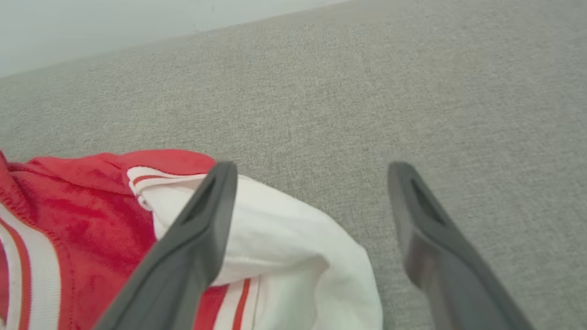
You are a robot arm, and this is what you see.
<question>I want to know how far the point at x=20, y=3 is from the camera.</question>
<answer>Looks like 55.1 centimeters.</answer>
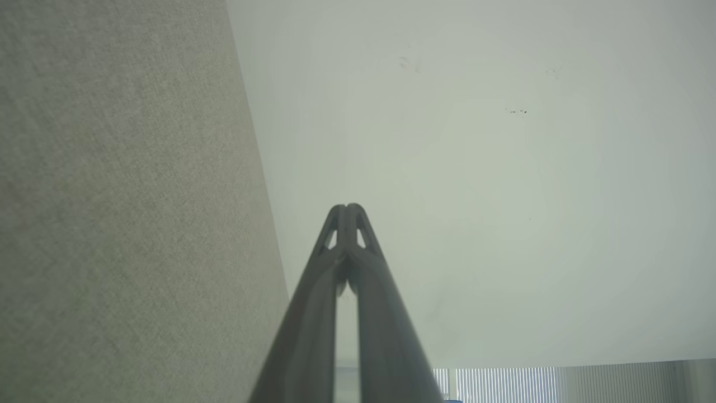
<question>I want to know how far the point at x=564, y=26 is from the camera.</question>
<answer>Looks like 47.9 centimeters.</answer>
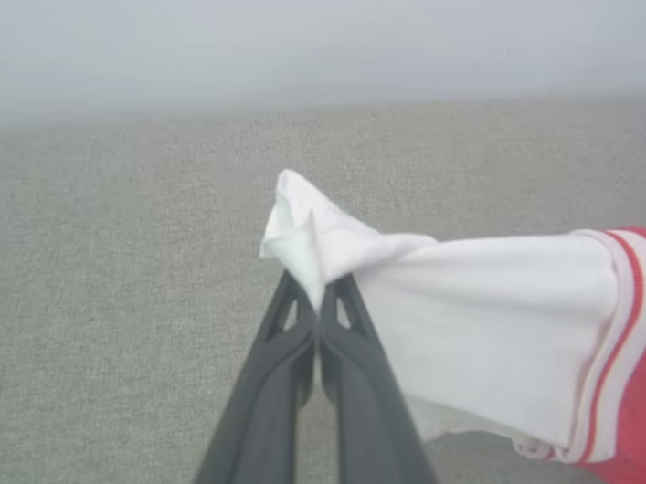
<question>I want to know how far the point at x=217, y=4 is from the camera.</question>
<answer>Looks like 45.4 centimeters.</answer>
